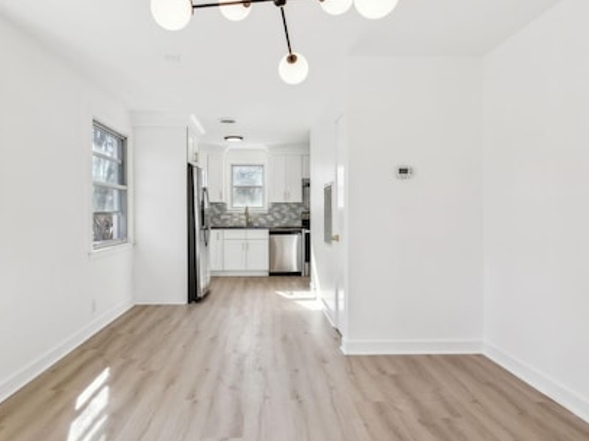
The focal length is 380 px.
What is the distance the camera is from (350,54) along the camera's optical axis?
3.05 meters

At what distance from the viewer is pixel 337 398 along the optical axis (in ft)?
7.98

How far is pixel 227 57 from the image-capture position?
2935mm

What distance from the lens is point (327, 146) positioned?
4.28 meters

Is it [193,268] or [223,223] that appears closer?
[193,268]

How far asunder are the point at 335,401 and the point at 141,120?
12.7 ft

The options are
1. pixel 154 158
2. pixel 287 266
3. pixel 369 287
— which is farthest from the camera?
pixel 287 266

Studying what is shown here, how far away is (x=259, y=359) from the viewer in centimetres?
303

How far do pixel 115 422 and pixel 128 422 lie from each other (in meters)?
0.07

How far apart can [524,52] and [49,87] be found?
344cm

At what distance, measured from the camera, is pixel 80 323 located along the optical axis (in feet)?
10.7

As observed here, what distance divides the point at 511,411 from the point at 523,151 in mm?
1683

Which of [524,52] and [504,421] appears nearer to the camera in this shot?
[504,421]

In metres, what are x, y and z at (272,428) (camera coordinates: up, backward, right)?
(-1.11, -2.06, -0.13)

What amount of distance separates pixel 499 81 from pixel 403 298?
1833mm

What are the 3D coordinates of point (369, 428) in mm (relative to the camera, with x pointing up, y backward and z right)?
(-1112, -2100, 389)

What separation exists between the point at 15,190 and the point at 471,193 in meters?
3.39

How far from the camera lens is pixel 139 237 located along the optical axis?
183 inches

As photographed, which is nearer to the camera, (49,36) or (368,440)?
(368,440)

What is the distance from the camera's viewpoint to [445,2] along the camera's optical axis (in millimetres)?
2332

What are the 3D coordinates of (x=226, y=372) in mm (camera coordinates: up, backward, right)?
(-1106, -2769, -510)

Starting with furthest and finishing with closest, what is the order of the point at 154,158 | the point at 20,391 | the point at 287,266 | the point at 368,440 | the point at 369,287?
1. the point at 287,266
2. the point at 154,158
3. the point at 369,287
4. the point at 20,391
5. the point at 368,440

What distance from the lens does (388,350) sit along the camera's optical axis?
3.22 m
